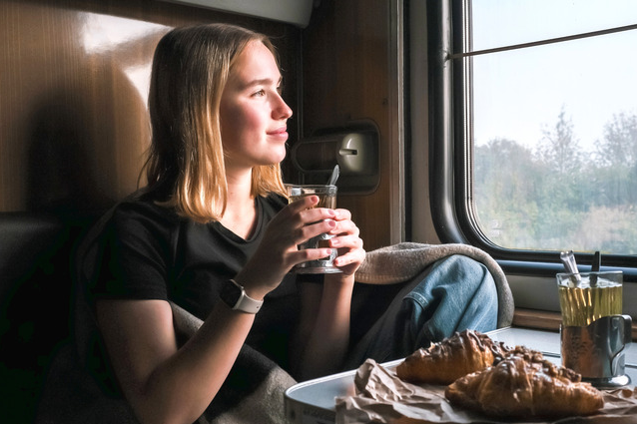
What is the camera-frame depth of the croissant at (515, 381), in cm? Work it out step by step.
Opposite edges: (445, 391), (600, 392)
Actual size parallel to the image plane ~ 20.6 cm
Apparent size = sqrt((600 - 445)**2 + (392 - 391)**2) = 155 px
Focal length ~ 740 px
Distance from the camera = focal length * actual size / apparent size = 740 * 20.6 / 155 = 98.3 cm
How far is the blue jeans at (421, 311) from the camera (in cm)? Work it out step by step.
Opposite edges: (344, 362), (498, 314)
Actual size parallel to the image plane ~ 37.6 cm
Apparent size = sqrt((498 - 344)**2 + (362 - 314)**2) = 161 px
Distance from the camera = focal length * actual size / apparent size = 740 * 37.6 / 161 = 172.8 cm
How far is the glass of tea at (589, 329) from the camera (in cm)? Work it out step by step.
Opposite edges: (592, 271), (599, 387)
Actual size parallel to the image plane ~ 18.7 cm
Apparent size = sqrt((599 - 592)**2 + (387 - 271)**2) = 116 px
Distance from the camera = focal length * actual size / apparent size = 740 * 18.7 / 116 = 119.3 cm
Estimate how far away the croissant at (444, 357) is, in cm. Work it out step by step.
Opposite edges: (402, 380), (494, 341)
Actual size parallel to the image plane ~ 15.9 cm
Apparent size = sqrt((494 - 402)**2 + (380 - 341)**2) = 100 px
Distance from the camera = focal length * actual size / apparent size = 740 * 15.9 / 100 = 117.7 cm
